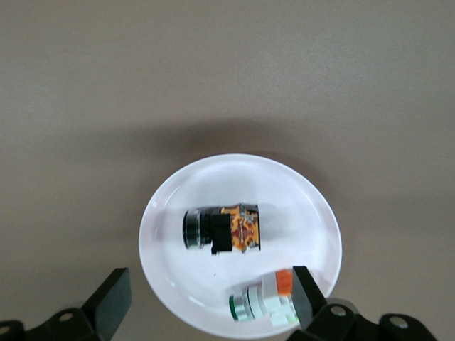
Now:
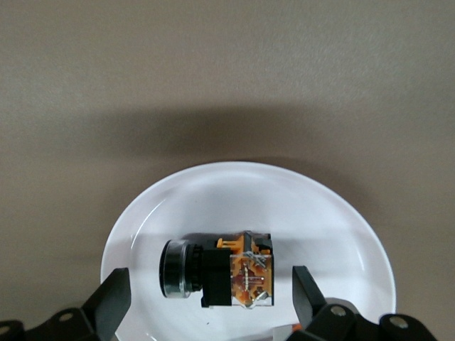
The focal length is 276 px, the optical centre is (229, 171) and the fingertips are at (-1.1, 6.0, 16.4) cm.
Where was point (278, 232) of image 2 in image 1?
[263, 203]
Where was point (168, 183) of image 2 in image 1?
[185, 171]
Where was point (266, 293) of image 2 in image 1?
[255, 241]
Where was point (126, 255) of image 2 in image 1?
[156, 225]
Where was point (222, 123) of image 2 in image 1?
[221, 129]
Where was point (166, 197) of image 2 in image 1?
[183, 182]
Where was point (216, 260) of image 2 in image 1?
[221, 220]
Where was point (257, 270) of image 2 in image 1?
[248, 226]
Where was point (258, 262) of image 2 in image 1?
[249, 220]
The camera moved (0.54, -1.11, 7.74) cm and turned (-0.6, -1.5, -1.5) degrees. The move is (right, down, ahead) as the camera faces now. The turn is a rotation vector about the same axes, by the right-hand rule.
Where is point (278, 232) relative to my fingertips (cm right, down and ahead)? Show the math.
Same point in image 1: (263, 203)
Lens distortion: small
With the camera's turn undone = (263, 203) rotated by (0.6, 1.5, 1.5) degrees = (270, 201)
Parallax in y = 201 − 232 = -31 px
Pixels from centre = 201 − 171 = 30 px
Depth = (focal length × move down − pixels from centre × move ahead) ÷ parallax = (276 × (-1.11) − 30 × 7.74) ÷ (-31) = (-306.36 − 232.2) ÷ (-31) = -538.56 ÷ (-31) = 17.4 cm
Right of the camera = (x − centre x) × depth ÷ focal length = (278 − 229) × 17.4 ÷ 276 = 3.1 cm
Down from the camera = (y − centre y) × depth ÷ focal length = (232 − 171) × 17.4 ÷ 276 = 3.8 cm
Offset = (right, down, depth) − fingertips = (3.1, 3.8, 17.4) − (-1.1, 6.0, 16.4) = (4.2, -2.2, 1.0) cm
Between the fingers? no
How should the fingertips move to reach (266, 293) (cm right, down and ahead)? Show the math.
Same point in image 1: (255, 241)
Lens distortion: small
With the camera's turn undone = (255, 241) rotated by (0.6, 1.5, 1.5) degrees = (260, 239)
Parallax in y = 239 − 293 = -54 px
Pixels from centre = 239 − 171 = 68 px
Depth = (focal length × move down − pixels from centre × move ahead) ÷ parallax = (276 × (-1.11) − 68 × 7.74) ÷ (-54) = (-306.36 − 526.32) ÷ (-54) = -832.68 ÷ (-54) = 15.4 cm
Right of the camera = (x − centre x) × depth ÷ focal length = (266 − 229) × 15.4 ÷ 276 = 2.1 cm
Down from the camera = (y − centre y) × depth ÷ focal length = (293 − 171) × 15.4 ÷ 276 = 6.8 cm
Offset = (right, down, depth) − fingertips = (2.1, 6.8, 15.4) − (-1.1, 6.0, 16.4) = (3.2, 0.8, -1.0) cm
Between the fingers? maybe
